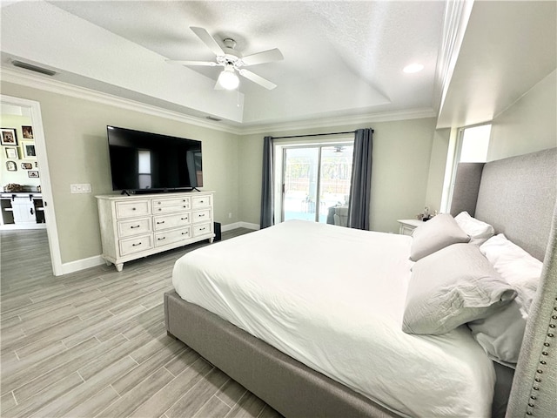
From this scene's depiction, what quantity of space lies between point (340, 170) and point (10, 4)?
462 cm

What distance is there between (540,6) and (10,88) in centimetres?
435

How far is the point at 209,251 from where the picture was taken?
188cm

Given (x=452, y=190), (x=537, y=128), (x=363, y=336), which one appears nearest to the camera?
(x=363, y=336)

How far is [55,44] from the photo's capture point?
90.4 inches

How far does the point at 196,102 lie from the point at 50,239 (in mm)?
2826

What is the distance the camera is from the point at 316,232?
2.64m

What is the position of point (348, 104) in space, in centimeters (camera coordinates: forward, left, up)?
(352, -111, 166)

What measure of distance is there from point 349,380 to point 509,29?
1835mm

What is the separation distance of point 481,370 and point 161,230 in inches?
148

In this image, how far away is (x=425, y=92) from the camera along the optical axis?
285 centimetres

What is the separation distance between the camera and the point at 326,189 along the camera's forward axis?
15.7ft

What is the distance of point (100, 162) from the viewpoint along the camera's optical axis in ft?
10.6

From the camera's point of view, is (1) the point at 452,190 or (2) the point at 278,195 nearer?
(1) the point at 452,190

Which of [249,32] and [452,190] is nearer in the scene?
[249,32]

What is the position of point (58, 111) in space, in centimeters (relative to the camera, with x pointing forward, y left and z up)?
(281, 277, 122)

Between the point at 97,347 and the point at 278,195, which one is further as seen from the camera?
the point at 278,195

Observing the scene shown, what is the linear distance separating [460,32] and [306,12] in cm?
146

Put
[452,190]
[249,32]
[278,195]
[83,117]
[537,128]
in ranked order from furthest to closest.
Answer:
[278,195] > [452,190] > [83,117] > [249,32] > [537,128]

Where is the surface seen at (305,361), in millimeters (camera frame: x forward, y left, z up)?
(1167, -139, -800)

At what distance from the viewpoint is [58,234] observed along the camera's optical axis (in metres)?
2.93

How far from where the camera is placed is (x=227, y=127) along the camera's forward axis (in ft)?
16.8

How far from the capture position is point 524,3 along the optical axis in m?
0.90
